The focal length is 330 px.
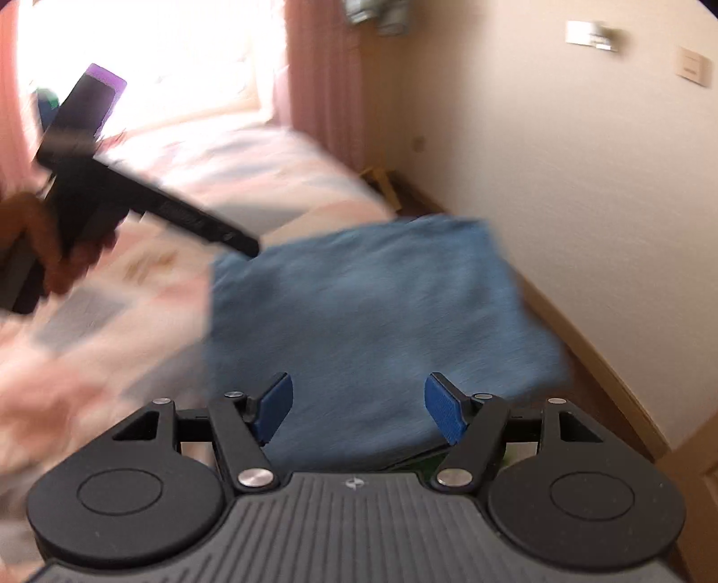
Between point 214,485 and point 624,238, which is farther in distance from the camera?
point 624,238

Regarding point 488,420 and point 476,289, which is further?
point 476,289

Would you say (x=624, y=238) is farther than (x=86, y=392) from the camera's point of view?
Yes

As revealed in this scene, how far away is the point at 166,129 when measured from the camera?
1786 millimetres

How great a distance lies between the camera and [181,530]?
0.039 metres

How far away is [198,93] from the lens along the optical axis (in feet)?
6.591

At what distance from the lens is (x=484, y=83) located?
1.096 meters

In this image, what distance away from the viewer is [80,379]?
20.4 centimetres

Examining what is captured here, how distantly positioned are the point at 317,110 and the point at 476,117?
0.897 meters

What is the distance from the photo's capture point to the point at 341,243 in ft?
1.017

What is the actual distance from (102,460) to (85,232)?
199mm

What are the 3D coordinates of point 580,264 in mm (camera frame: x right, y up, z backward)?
(803, 151, -1024)

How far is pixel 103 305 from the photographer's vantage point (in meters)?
0.274

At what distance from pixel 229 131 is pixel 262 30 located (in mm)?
965

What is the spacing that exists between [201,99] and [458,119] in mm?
1998

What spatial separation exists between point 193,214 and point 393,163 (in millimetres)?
2027

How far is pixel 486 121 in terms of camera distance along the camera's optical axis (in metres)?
1.192

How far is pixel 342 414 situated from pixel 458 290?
13.3 centimetres

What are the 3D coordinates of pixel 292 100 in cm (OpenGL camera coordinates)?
(-36.3, 111.1, -153.4)

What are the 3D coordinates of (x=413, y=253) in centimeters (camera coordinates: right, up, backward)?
(4.8, 4.7, -29.3)

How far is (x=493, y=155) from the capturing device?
4.075 feet

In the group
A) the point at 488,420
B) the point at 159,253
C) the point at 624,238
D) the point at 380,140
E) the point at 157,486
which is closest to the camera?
the point at 157,486

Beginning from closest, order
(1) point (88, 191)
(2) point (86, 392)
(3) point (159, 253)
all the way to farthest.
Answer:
(1) point (88, 191) < (2) point (86, 392) < (3) point (159, 253)
